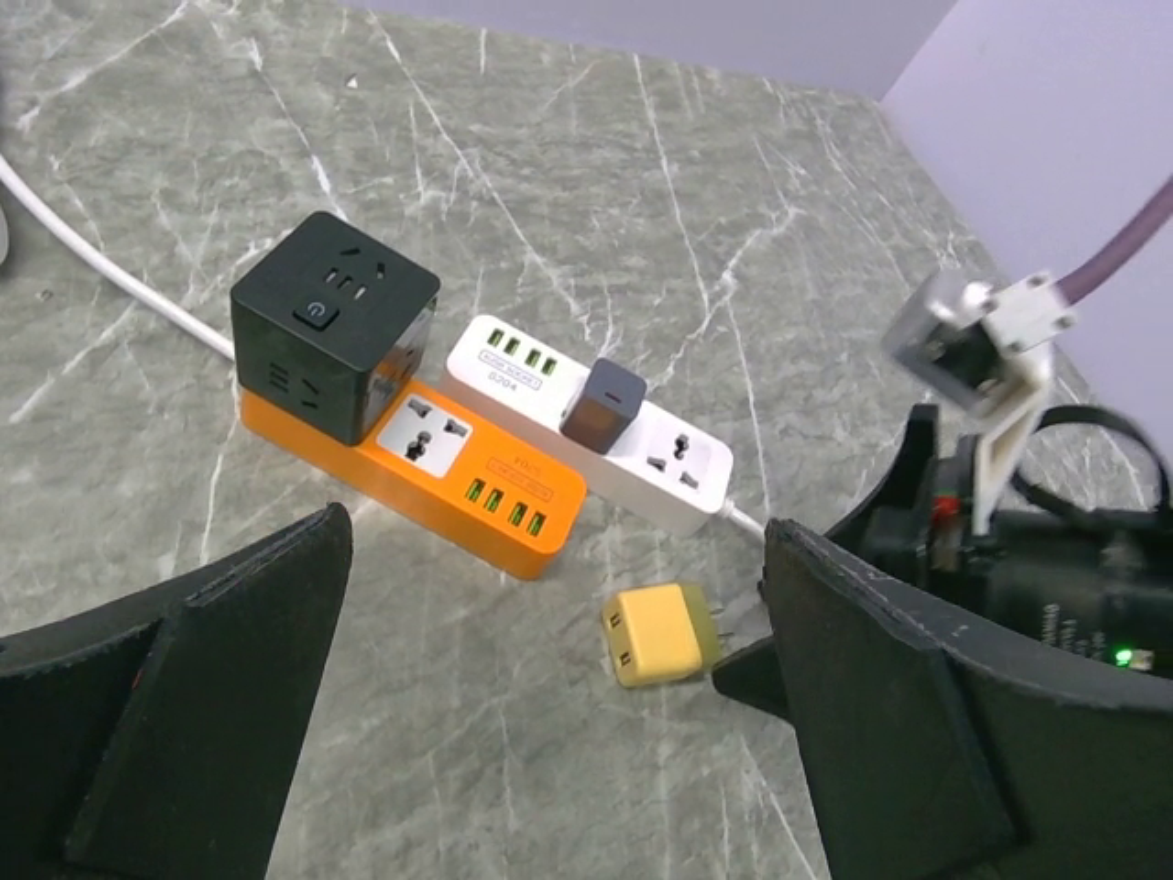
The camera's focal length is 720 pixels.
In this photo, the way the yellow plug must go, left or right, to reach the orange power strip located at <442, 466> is left.
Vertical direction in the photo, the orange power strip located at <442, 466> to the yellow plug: down.
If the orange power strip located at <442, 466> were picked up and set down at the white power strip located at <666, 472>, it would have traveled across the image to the right.
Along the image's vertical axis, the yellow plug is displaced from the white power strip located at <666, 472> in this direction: down.
